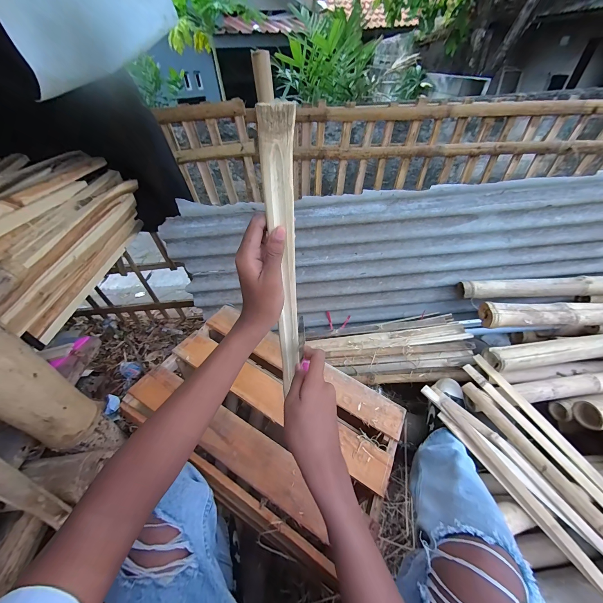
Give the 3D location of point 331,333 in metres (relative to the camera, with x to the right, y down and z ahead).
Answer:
(0.119, 0.126, 1.045)

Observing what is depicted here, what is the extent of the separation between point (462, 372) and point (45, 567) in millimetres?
940

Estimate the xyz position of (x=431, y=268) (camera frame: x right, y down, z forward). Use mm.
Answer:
(511, -129, 1032)

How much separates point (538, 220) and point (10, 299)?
1445 millimetres

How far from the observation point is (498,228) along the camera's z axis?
2.959 feet

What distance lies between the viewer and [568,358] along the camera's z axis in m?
0.754

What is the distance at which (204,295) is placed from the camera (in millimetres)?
1078

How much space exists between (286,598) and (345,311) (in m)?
0.867

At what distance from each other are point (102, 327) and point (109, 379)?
12.60 inches

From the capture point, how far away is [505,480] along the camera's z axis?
58.6 cm

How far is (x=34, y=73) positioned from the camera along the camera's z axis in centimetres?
34.7

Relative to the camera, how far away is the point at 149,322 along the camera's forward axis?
139.2 cm

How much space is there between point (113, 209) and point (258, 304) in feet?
2.509

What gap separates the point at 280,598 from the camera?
0.645 metres

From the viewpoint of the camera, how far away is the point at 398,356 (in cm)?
89.4

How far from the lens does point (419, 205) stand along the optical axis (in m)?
0.893

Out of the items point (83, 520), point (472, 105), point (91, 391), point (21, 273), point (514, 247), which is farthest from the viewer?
point (91, 391)

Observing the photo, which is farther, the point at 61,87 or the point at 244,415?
the point at 244,415

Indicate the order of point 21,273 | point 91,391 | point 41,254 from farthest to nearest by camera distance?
point 91,391 > point 41,254 > point 21,273

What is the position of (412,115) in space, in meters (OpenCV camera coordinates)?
(0.373, -0.625, 0.885)

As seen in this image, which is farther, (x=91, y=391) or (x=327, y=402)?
(x=91, y=391)

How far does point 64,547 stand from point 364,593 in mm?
277

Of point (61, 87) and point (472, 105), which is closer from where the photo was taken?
point (61, 87)
